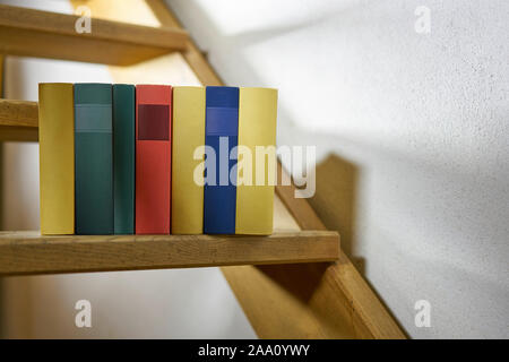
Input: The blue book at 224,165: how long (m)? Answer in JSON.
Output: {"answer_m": 0.203}
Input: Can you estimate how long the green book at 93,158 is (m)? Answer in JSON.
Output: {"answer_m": 0.203}
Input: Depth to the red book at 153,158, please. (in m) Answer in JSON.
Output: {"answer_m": 1.065}
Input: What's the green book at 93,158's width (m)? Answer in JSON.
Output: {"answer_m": 0.050}
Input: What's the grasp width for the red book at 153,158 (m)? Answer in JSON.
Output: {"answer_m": 0.048}
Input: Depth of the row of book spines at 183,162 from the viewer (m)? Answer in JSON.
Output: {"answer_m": 1.073}
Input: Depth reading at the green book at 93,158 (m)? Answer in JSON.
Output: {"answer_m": 1.045}
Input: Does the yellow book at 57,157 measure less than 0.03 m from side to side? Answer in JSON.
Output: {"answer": false}
